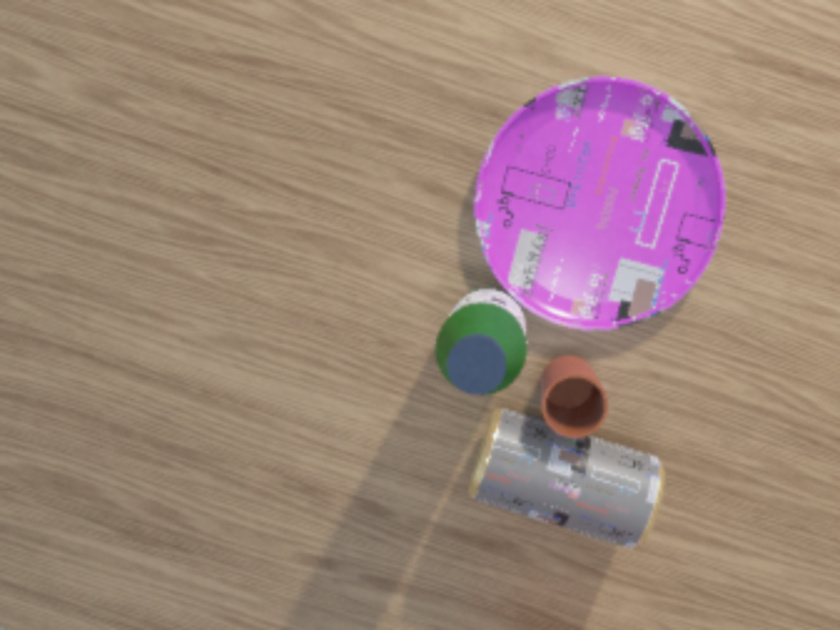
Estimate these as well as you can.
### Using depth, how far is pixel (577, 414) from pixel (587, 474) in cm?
~4.8 centimeters

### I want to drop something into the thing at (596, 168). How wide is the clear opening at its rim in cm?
~16.3 centimeters

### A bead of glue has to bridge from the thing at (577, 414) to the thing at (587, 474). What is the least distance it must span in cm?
~0.5 centimeters

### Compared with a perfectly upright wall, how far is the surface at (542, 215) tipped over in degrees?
~90°

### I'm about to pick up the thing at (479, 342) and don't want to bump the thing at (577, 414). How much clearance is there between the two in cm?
~2.4 centimeters

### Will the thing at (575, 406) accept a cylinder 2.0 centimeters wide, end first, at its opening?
yes

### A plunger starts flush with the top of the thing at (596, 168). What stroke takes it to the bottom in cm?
~1.1 centimeters

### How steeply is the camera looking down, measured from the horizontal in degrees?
~80°

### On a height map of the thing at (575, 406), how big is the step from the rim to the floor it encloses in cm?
~6.9 centimeters

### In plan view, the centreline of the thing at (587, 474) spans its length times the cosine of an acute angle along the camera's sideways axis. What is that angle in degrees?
~17°

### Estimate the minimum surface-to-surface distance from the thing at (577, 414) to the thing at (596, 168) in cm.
~2.1 centimeters

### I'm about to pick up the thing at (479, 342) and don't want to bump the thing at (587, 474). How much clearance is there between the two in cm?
~2.8 centimeters

